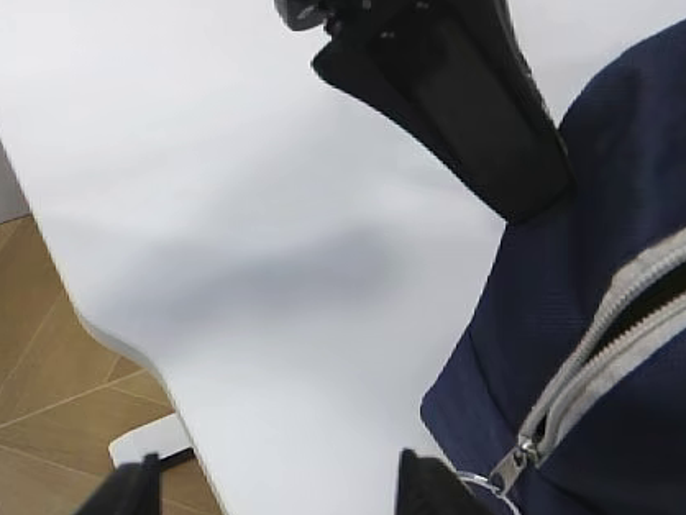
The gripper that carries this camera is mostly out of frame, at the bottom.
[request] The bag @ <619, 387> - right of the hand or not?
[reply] Yes
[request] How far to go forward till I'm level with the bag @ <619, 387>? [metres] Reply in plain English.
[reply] The axial distance from the jaws to the bag @ <619, 387> is 0.076m.
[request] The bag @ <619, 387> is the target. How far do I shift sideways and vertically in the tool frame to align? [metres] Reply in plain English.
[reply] The sideways and vertical offset from the gripper's axis to the bag @ <619, 387> is 0.087m to the right and 0.021m down.
